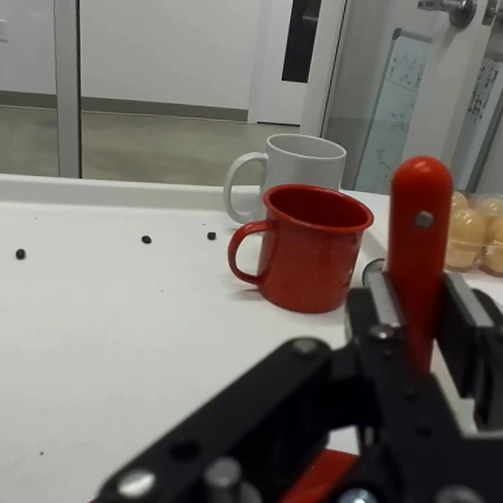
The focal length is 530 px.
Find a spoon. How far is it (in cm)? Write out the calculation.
Location: (422, 208)
Edge pixels: (386, 260), (445, 266)
Size in the image = sqrt((445 - 386)**2 + (266 - 260)**2) = 59 px
Physical size ~ 1.8 cm
Depth = focal length * physical size / size in the image = 530 * 1.8 / 59 = 16.2 cm
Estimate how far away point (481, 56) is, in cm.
127.2
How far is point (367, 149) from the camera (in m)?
1.866
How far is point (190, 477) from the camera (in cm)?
8.3
